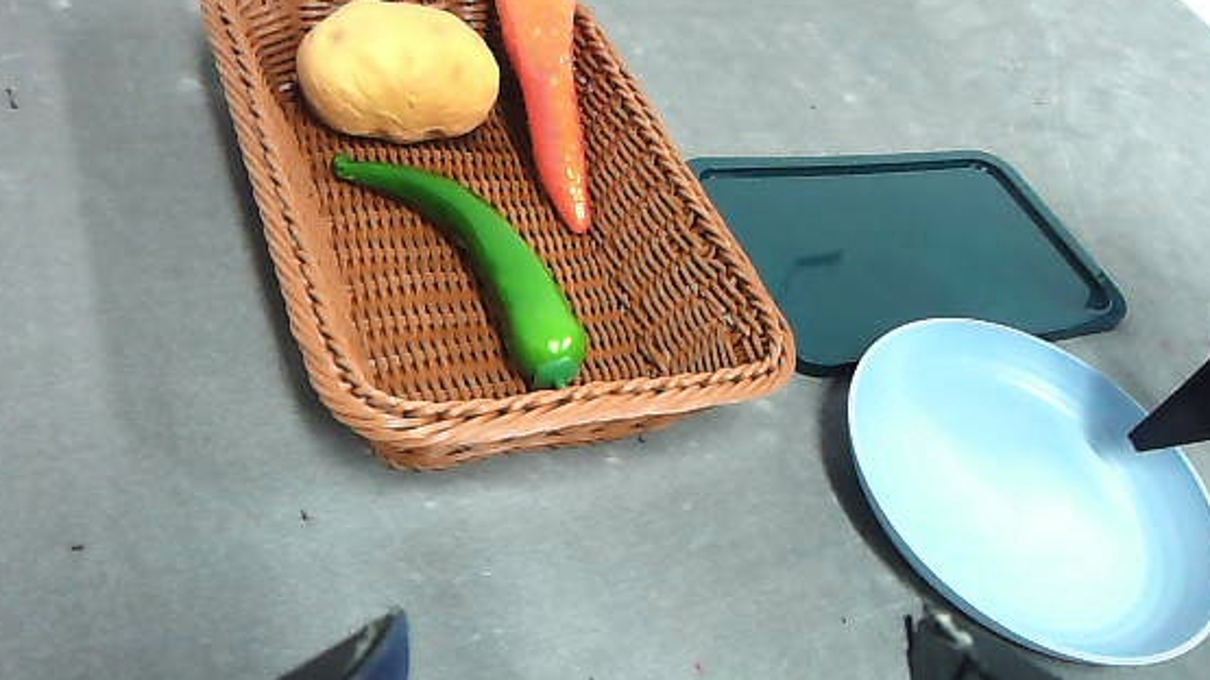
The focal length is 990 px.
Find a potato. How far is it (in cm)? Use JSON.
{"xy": [395, 68], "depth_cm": 45.2}
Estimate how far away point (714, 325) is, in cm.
43.6
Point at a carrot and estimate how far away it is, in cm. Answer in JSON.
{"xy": [546, 68], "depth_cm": 48.9}
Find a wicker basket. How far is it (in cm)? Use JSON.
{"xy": [690, 290], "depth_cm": 44.8}
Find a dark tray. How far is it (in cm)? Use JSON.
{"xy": [899, 245], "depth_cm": 59.3}
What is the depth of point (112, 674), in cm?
31.3
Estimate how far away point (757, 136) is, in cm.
62.6
